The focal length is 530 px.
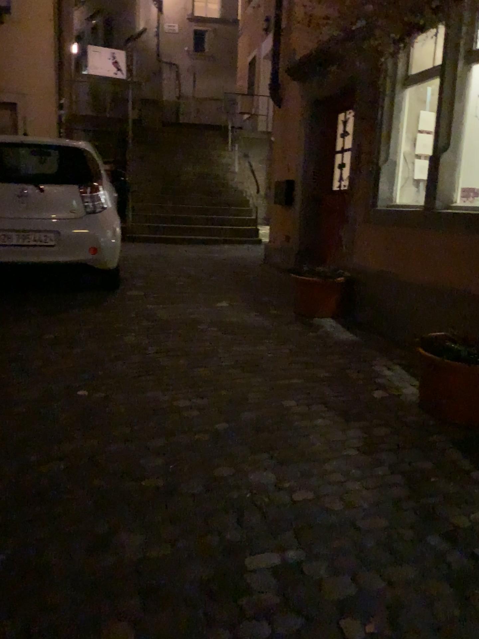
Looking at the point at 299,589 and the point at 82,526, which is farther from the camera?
the point at 82,526

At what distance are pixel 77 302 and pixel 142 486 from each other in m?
2.92

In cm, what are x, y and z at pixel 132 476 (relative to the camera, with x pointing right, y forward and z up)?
(-45, 225, -70)

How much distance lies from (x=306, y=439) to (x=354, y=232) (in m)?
2.61

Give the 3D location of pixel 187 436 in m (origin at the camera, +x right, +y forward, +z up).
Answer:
(-0.25, 2.57, -0.60)

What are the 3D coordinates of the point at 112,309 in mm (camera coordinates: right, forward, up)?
(-1095, 4594, 26)

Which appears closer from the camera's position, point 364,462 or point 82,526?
point 82,526

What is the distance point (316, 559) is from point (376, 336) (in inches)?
101

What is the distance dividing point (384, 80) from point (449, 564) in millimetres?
3775

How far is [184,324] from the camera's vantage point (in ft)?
14.0

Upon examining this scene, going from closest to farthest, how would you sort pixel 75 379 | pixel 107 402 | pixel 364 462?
pixel 364 462, pixel 107 402, pixel 75 379

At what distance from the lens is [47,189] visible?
470 centimetres

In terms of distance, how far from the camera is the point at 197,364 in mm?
3473

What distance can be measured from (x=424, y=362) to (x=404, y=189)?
2.08 m

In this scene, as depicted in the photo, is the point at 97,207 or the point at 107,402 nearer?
the point at 107,402

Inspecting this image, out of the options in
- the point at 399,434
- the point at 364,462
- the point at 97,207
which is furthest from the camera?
the point at 97,207

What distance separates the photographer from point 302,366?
3.49 meters

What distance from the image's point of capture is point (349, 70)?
166 inches

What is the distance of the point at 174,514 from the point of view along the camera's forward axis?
6.60 ft

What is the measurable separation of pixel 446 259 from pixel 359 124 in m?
1.65

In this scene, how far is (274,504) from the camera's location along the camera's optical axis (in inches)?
82.1

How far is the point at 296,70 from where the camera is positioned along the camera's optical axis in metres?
4.16

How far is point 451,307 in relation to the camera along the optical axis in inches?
131
